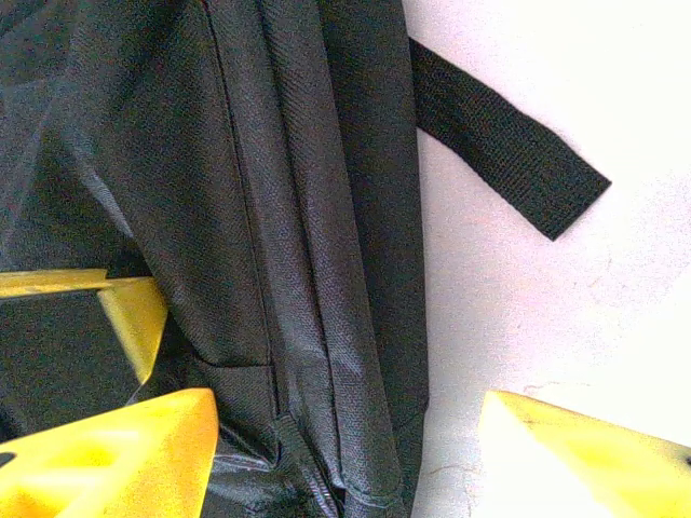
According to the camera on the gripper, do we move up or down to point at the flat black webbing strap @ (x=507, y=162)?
Up
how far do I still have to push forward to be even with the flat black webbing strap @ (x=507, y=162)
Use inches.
Roughly 3.2 in
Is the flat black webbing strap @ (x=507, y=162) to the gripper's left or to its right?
Right
